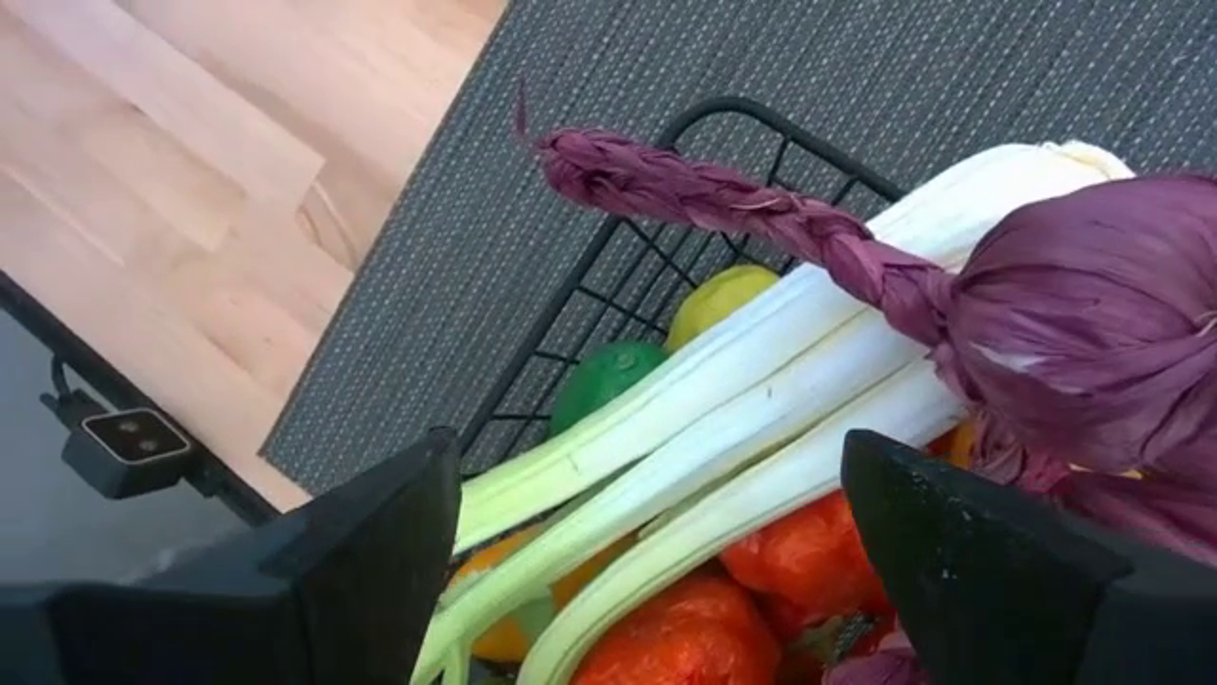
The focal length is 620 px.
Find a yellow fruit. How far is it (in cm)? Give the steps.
Position in the image: (736, 284)
Edge pixels: (669, 330), (763, 268)
Apparent size = √((763 - 669)² + (330 - 268)²) = 113 px
True size ≈ 4.9 cm
Depth = focal length × true size / apparent size = 620 × 4.9 / 113 = 26.9 cm
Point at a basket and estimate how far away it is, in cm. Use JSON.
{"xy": [649, 259], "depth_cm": 33.2}
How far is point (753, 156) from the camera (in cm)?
32.1
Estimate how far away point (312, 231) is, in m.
0.371
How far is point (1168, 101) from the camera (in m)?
0.286
